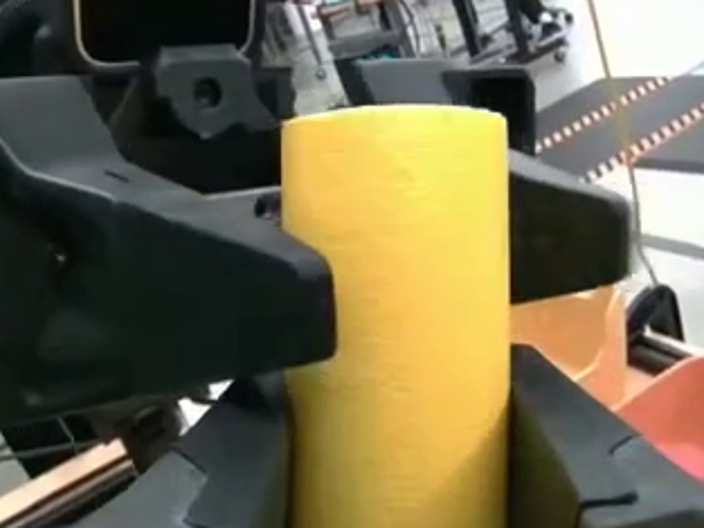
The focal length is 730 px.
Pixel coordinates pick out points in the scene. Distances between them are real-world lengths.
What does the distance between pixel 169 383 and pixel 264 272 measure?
2.8cm

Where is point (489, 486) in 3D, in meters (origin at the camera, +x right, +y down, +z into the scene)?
(0.014, 0.023, 0.077)

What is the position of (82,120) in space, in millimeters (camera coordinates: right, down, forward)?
(-45, -24, 117)

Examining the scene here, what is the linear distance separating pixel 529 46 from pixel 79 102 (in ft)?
15.884

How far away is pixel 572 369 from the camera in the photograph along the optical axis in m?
0.619

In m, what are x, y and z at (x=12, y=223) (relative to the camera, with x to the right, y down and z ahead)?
(-0.056, -0.007, 0.114)

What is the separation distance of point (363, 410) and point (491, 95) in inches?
5.17

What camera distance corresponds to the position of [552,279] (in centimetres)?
11.7

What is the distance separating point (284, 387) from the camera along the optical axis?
3.62 inches

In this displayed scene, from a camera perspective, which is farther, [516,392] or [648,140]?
[648,140]

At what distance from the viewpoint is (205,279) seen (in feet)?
0.293

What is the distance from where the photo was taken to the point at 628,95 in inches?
145.90

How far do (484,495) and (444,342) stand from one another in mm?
17

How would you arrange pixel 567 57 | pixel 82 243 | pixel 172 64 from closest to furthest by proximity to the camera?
1. pixel 82 243
2. pixel 172 64
3. pixel 567 57

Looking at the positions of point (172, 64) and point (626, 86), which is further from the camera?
point (626, 86)

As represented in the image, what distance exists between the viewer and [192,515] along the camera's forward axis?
0.201 ft

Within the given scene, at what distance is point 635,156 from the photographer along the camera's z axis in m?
3.087

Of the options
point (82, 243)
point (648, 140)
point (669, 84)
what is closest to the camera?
point (82, 243)

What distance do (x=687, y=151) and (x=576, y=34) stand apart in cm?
197.9

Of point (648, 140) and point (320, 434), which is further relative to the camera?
point (648, 140)

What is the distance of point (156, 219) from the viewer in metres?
0.093

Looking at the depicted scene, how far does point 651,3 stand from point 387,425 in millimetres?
5229

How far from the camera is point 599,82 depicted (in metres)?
3.951
